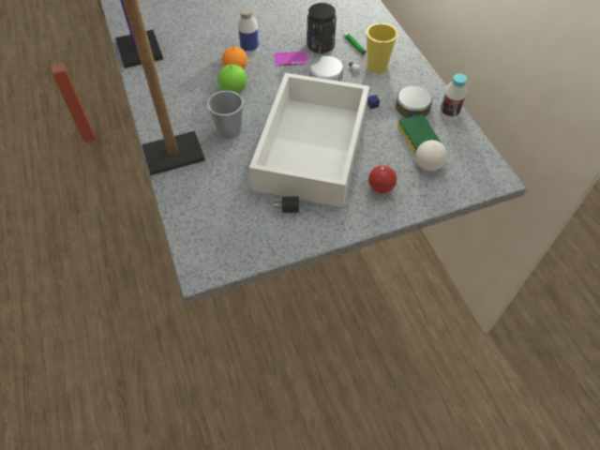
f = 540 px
### how long is the cup located at x=226, y=106
(Unit: cm)
11 centimeters

### Is the cup located at x=226, y=106's width under 3 centimeters?
no

### What is the distance between the camera and the cup located at x=226, y=106 in cm?
125 centimeters

### Kindly provide the distance between the charger located at x=289, y=203 and the card located at x=291, y=58. (Unit: cm)
49 centimeters

